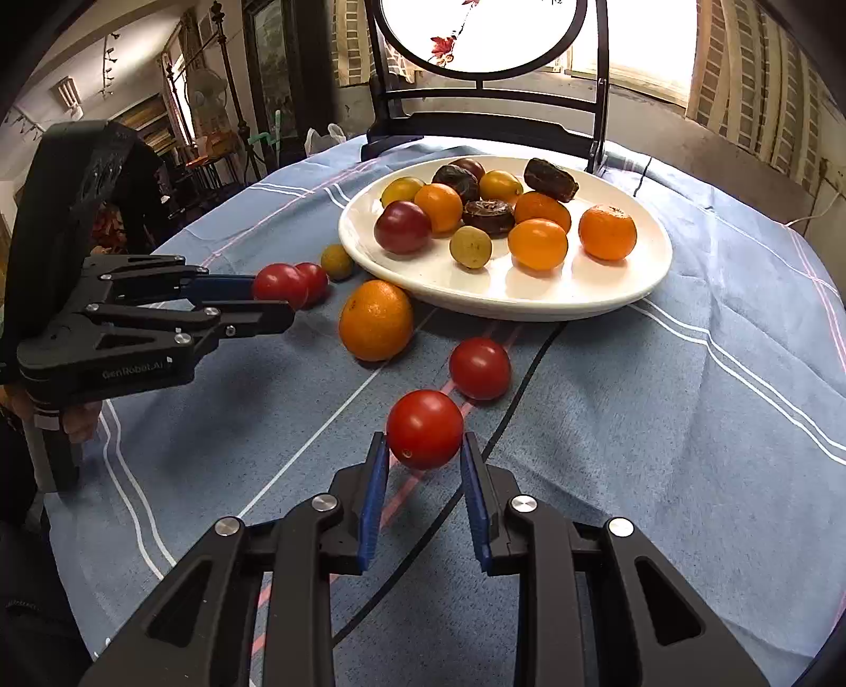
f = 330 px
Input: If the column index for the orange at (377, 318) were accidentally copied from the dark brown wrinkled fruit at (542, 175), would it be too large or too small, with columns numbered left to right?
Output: Too large.
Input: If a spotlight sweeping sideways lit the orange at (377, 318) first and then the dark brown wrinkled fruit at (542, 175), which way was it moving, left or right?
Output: Right.
